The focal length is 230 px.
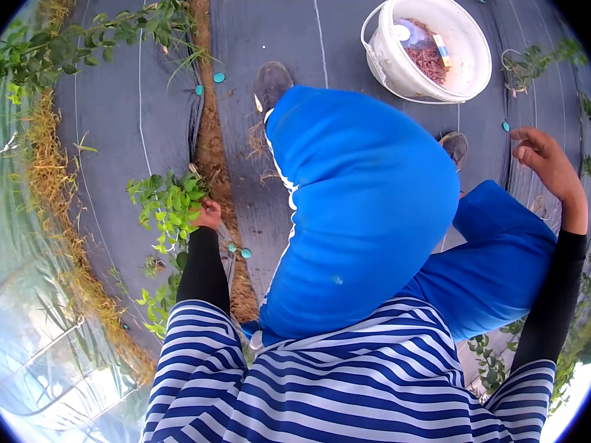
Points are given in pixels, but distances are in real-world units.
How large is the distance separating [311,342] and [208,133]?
570 mm

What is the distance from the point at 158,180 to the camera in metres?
0.452

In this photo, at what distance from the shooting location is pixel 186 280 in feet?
1.236

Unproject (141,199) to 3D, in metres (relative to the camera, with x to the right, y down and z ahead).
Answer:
(-0.350, -0.053, 0.431)

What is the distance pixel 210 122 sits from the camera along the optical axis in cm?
54.7

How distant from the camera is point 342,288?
0.615ft

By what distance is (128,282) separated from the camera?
0.762 meters

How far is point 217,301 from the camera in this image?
1.188 feet

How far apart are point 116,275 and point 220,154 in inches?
29.84

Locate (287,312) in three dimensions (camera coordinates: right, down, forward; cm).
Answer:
(-1.0, 11.3, 26.8)

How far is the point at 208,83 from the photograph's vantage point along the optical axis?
19.91 inches

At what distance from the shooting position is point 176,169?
1.944ft

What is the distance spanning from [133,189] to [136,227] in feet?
1.128

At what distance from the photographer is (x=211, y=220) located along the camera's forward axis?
0.509 m

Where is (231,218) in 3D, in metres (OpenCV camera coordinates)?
(-0.196, -0.010, 0.675)

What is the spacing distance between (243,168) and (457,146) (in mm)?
595
